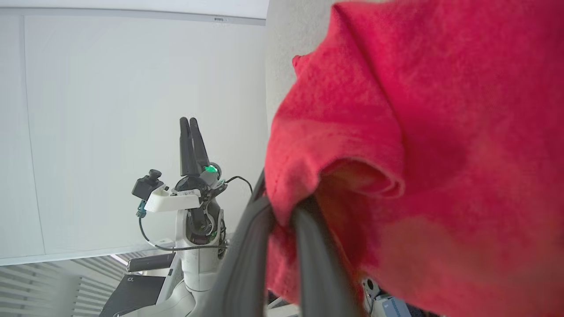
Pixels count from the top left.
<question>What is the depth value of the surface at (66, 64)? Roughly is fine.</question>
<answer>29 in.</answer>
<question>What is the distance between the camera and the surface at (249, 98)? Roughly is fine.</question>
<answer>34 in.</answer>
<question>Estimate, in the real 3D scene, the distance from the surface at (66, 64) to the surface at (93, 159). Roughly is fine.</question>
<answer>14 in.</answer>
